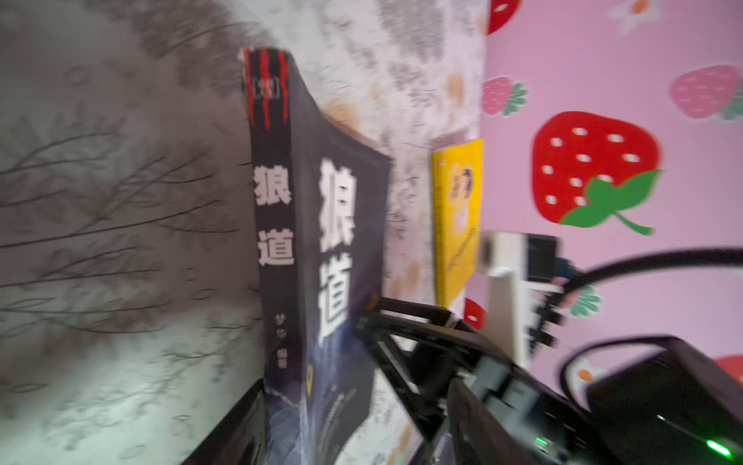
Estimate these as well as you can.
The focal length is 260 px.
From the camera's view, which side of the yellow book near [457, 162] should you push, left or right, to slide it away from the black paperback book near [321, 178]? left
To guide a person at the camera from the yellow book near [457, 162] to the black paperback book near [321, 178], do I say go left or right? left
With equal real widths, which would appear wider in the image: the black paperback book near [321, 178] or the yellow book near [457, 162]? the black paperback book
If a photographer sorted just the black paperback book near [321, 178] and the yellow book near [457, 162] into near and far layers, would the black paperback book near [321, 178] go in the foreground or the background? the foreground
